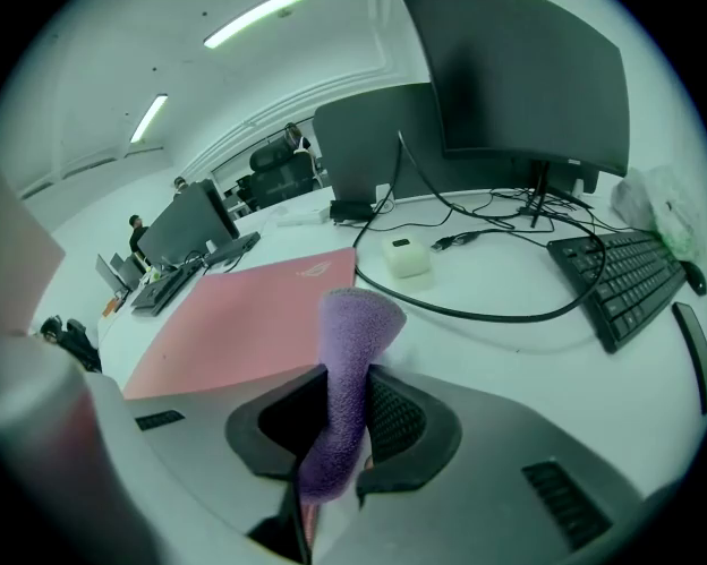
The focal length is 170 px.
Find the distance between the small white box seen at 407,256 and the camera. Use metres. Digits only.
0.186
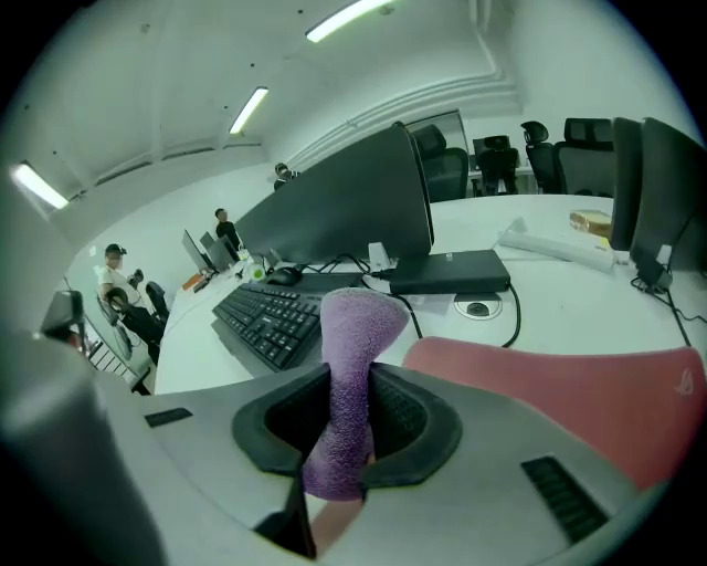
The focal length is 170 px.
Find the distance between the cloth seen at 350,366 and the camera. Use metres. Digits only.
0.089
